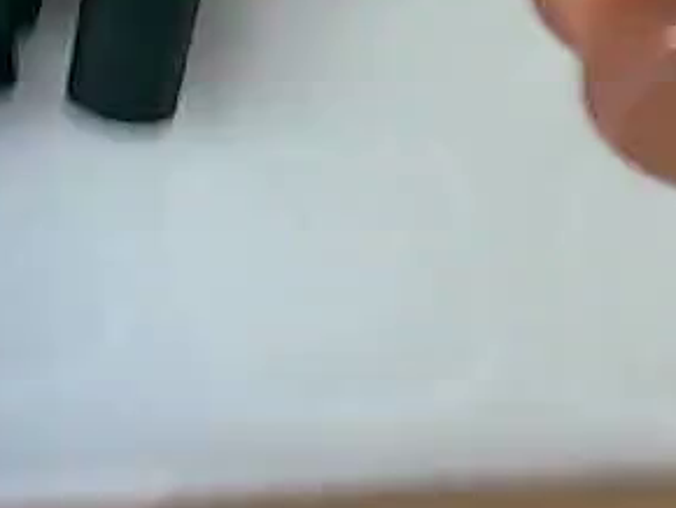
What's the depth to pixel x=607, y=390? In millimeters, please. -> About 329 mm.
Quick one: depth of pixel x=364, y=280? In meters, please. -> About 0.337 m.
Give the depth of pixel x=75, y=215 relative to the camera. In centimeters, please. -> About 34.0 cm.
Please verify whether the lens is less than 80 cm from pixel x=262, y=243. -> Yes.
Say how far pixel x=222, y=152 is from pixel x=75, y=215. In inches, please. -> About 1.9 in.
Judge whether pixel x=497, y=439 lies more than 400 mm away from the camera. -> No.
